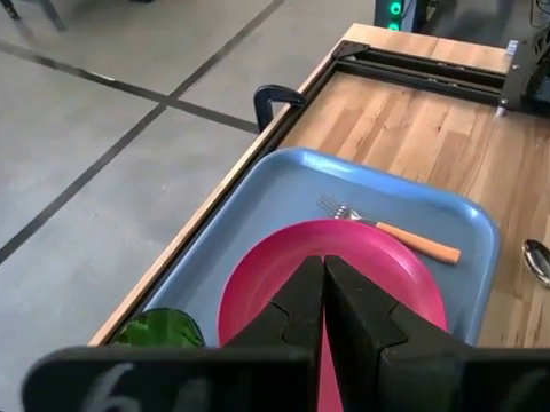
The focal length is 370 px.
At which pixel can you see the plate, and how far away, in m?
[267,275], 0.471 m

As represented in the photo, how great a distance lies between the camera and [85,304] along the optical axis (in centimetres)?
144.9

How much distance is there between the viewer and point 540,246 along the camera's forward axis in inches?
17.69

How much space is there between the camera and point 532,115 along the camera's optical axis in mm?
606

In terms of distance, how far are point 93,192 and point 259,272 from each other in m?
1.623

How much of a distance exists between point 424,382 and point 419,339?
0.052 feet

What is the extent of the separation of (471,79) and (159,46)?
2554mm

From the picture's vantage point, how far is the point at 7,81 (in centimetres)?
262.6

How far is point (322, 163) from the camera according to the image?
0.577m

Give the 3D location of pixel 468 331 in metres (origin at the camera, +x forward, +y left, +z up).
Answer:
(0.393, -0.211, -0.137)

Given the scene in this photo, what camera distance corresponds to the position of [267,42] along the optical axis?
259.3 cm

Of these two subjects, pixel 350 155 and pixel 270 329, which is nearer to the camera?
pixel 270 329

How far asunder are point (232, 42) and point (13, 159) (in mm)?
1553

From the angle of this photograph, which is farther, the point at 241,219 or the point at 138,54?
the point at 138,54

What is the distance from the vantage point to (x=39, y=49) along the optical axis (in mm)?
2883

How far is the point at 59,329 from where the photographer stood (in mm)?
1404

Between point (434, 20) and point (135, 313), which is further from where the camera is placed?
point (434, 20)

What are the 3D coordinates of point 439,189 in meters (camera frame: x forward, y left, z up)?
(0.509, -0.230, 0.023)
